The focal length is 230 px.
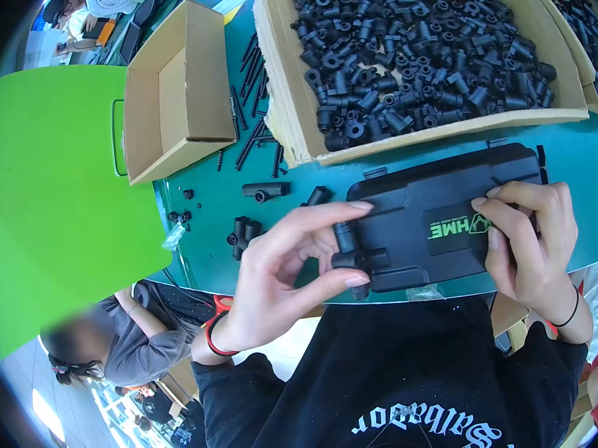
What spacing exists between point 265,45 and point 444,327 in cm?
37.3

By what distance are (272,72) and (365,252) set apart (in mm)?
158

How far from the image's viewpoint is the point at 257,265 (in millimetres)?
145

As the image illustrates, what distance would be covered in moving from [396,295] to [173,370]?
74.5cm

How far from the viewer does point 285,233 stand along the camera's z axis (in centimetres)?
14.1

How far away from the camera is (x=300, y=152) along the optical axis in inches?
5.97

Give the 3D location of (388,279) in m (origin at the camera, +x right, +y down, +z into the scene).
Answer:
(0.071, 0.045, 0.169)

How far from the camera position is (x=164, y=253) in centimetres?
34.5

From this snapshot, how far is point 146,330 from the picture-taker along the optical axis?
55.0 centimetres

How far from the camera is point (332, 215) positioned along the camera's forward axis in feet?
0.45

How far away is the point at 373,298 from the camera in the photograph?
21.4cm

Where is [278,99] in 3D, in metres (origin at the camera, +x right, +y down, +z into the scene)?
(-0.017, -0.090, 0.148)

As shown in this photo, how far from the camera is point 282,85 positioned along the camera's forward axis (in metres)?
0.14

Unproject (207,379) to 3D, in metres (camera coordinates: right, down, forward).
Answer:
(-0.139, 0.227, 0.259)

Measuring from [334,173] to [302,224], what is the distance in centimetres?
8.3

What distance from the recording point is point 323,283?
149 millimetres

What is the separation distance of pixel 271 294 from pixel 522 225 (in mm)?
164
